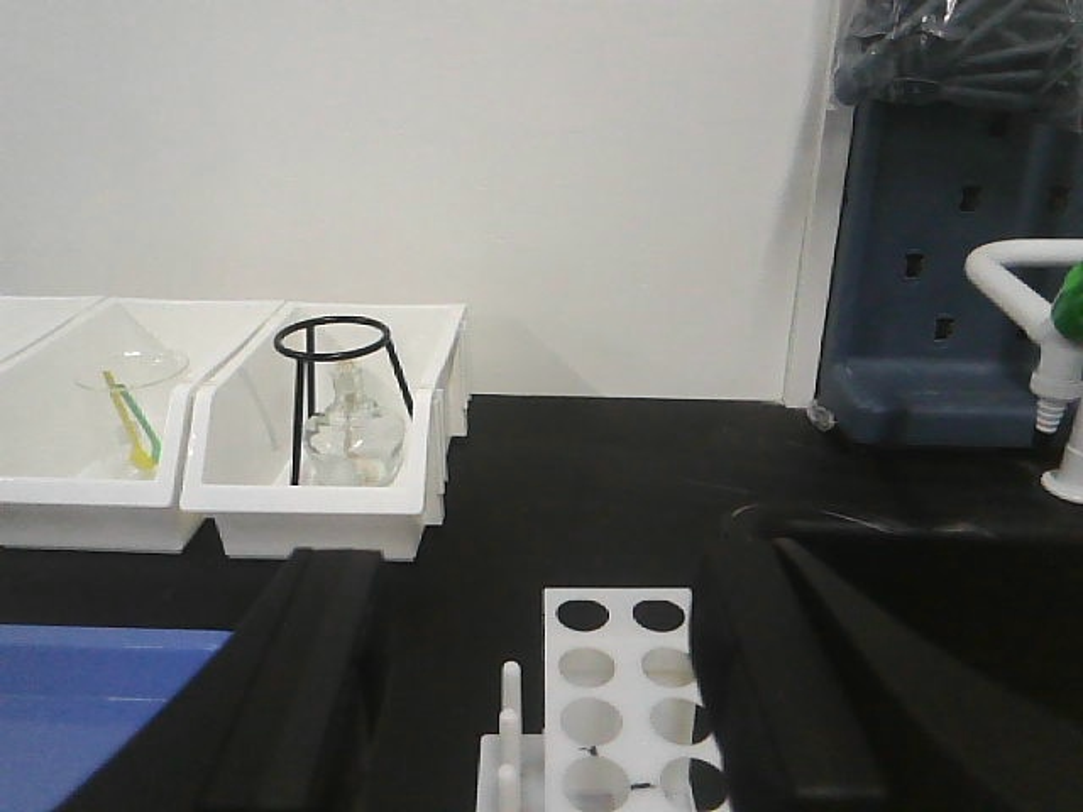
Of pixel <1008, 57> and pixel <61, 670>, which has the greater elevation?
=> It's pixel <1008, 57>.
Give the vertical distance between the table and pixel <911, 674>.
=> Its height is 11.4 in.
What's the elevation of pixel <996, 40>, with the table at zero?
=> It's 12.6 in up.
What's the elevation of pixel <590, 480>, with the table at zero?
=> It's 0.0 in up.
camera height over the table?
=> It's 13.7 in up.
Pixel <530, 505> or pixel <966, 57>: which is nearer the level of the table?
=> It's pixel <530, 505>.
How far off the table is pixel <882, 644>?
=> Its height is 11.3 in.
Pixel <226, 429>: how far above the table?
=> Its height is 3.2 in.
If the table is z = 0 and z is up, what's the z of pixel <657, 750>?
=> Its height is 3.8 in.
